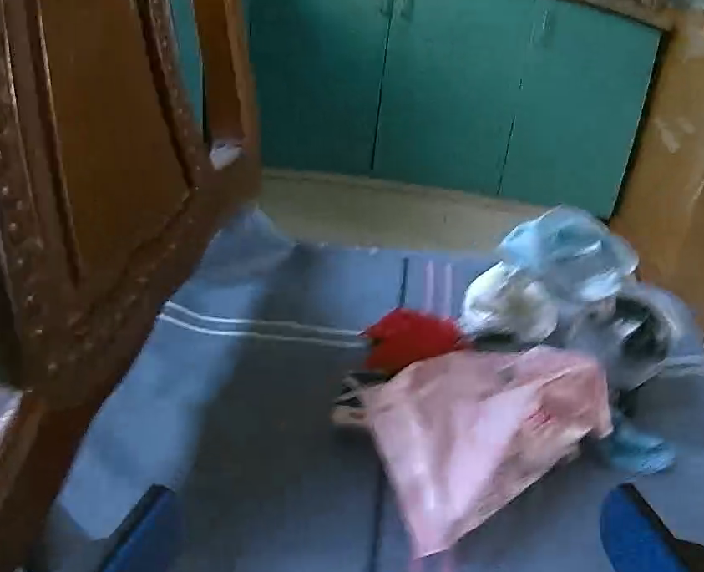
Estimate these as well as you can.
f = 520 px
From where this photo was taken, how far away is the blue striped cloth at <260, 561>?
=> 20.6 centimetres.
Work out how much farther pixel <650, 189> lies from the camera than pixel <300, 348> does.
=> 104.1 centimetres.
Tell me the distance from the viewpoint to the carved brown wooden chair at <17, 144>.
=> 15.4 centimetres.
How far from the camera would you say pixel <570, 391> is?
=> 24.0 centimetres.
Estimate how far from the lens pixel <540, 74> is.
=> 141.2 centimetres.
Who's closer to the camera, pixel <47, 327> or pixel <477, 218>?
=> Pixel <47, 327>.
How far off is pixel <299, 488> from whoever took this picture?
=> 24.3 centimetres.
